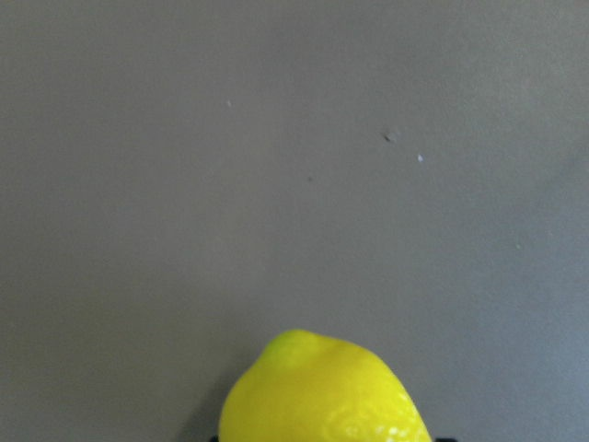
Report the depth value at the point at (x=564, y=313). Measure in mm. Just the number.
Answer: 179
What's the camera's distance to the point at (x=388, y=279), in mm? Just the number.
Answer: 182
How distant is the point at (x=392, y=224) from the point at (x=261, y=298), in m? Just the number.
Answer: 0.065
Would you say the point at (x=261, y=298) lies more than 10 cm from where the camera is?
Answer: Yep
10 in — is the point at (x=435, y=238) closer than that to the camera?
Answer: Yep
